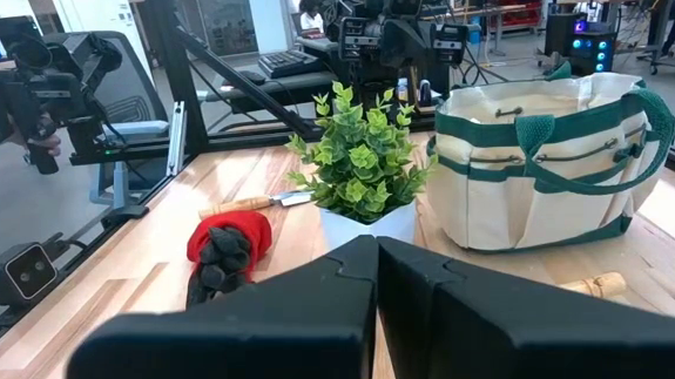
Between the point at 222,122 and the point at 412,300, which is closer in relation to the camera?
the point at 412,300

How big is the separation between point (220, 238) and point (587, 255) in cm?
34.0

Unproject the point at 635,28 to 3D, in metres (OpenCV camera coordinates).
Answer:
(3.400, -1.834, 4.282)

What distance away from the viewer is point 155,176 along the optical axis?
79.8cm

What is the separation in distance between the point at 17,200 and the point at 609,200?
3.67 m

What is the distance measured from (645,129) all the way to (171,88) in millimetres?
715

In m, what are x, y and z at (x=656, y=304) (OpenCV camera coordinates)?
(0.247, 0.089, 0.291)

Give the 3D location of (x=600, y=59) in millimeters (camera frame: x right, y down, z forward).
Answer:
(2879, -1427, 4117)

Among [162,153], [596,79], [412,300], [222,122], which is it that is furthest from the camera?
[222,122]

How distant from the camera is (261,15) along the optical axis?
4.41m

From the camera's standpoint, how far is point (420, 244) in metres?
0.40

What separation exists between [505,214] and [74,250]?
482mm

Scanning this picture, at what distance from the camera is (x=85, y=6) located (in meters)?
3.55

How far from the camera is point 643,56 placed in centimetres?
440.1

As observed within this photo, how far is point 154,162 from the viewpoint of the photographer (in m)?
0.80

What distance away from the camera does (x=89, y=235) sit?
50.8 centimetres

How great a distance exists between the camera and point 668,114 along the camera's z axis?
0.28 metres

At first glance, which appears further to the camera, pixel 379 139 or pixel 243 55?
pixel 243 55

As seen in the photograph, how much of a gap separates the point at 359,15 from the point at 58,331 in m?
0.54

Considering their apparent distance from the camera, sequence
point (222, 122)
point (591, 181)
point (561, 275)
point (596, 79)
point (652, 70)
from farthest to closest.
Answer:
point (652, 70), point (222, 122), point (596, 79), point (561, 275), point (591, 181)

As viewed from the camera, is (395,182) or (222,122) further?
(222,122)

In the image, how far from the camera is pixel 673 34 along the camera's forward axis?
4153 millimetres

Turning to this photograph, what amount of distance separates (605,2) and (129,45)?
15.890 feet
